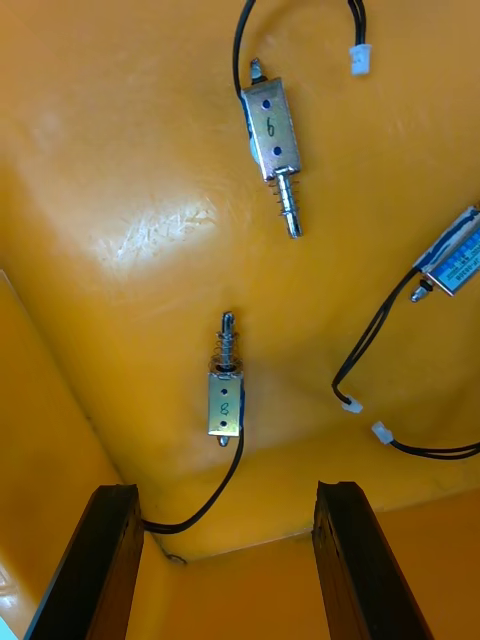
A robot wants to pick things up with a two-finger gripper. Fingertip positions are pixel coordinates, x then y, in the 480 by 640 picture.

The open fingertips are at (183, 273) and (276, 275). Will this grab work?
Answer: No

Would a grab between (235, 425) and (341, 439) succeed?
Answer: No

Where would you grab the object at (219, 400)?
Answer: [[185, 366], [272, 370]]

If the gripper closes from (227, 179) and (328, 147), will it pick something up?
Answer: Yes

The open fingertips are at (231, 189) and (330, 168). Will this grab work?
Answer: Yes

